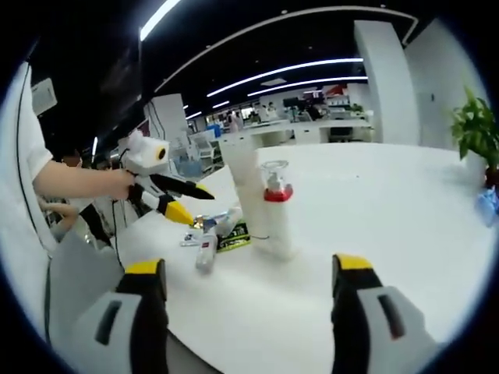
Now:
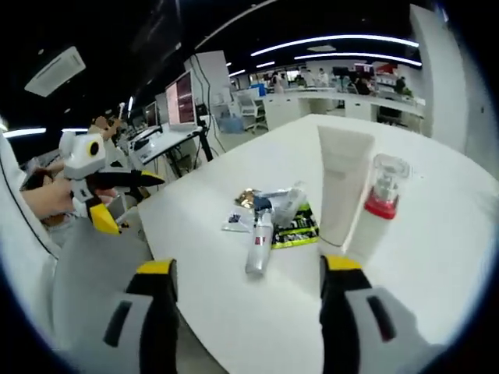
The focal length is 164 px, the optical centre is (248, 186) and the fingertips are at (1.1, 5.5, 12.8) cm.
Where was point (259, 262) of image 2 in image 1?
[204, 260]
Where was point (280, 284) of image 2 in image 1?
[225, 277]
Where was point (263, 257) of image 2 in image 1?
[208, 256]
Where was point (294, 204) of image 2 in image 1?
[231, 218]
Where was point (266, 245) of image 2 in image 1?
[210, 249]
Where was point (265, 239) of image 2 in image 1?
[209, 244]
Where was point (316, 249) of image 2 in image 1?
[253, 248]
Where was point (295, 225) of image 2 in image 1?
[235, 234]
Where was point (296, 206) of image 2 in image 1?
[234, 219]
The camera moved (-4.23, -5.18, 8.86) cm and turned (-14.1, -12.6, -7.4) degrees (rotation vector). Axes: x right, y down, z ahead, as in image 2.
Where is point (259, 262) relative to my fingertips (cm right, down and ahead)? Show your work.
Same point in image 1: (204, 260)
Lens distortion: small
Corrected for the turn = (204, 260) rotated by (14.1, 12.6, 7.4) degrees = (237, 210)
Disparity in y = 210 - 262 = -52 px
Pixels from centre = 210 - 186 = 24 px
Depth = (focal length · move down - pixels from centre · move ahead) / disparity = (164 · (-5.18) - 24 · 8.86) / (-52) = (-849.52 - 212.64) / (-52) = -1062.16 / (-52) = 20.4 cm
Right of the camera ≈ 1.5 cm
Down from the camera ≈ 10.4 cm
Offset = (right, down, depth) - fingertips = (1.5, 10.4, 20.4) - (1.1, 5.5, 12.8) = (0.4, 4.9, 7.6) cm
Would the fingertips close on that exact spot? no
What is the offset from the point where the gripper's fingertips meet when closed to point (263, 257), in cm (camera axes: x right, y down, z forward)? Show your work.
Same point in image 1: (208, 256)
Lens distortion: small
Corrected for the turn = (208, 256) rotated by (14.1, 12.6, 7.4) degrees = (241, 208)
Disparity in y = 208 - 257 = -49 px
Pixels from centre = 208 - 186 = 22 px
Depth = (focal length · move down - pixels from centre · move ahead) / disparity = (164 · (-5.18) - 22 · 8.86) / (-49) = (-849.52 - 194.92) / (-49) = -1044.44 / (-49) = 21.3 cm
Right of the camera ≈ 2.2 cm
Down from the camera ≈ 9.9 cm
Offset = (right, down, depth) - fingertips = (2.2, 9.9, 21.3) - (1.1, 5.5, 12.8) = (1.1, 4.4, 8.5) cm
Would the fingertips close on that exact spot? no
